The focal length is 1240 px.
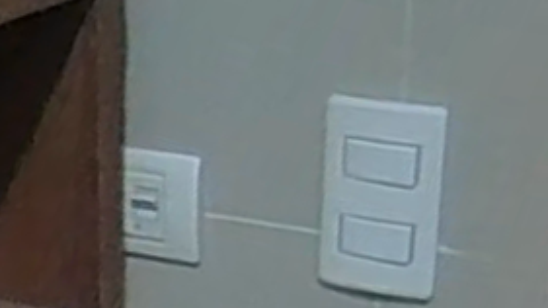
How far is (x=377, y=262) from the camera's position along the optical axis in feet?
2.300

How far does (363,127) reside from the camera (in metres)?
0.673

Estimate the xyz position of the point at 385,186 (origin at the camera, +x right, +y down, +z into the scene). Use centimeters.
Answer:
(6.1, 1.8, 68.5)

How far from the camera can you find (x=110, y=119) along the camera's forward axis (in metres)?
0.662

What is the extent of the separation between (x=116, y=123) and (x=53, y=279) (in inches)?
3.84

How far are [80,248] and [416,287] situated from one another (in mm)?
189

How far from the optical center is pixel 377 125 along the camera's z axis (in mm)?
672

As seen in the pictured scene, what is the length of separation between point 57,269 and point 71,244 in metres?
0.017

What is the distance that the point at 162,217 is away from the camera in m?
0.744

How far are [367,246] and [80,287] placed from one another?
0.163 m

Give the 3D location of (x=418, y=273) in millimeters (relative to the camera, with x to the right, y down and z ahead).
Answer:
(80, 67, 697)

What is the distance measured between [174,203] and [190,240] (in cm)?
2.6

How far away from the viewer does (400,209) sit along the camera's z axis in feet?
2.255

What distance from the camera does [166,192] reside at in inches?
29.04

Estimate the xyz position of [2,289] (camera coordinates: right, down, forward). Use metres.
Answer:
(-0.152, 0.076, 0.688)

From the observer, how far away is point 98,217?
0.680m

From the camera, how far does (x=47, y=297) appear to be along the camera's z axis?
2.270 feet
